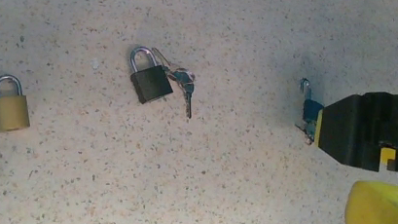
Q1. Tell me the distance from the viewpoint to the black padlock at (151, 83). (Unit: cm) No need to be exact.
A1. About 34 cm from the camera.

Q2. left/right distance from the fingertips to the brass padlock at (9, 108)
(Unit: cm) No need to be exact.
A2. Maybe 11 cm to the left.

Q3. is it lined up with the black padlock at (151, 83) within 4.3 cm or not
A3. No

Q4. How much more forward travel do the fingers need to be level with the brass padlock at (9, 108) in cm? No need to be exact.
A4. Still 16 cm.

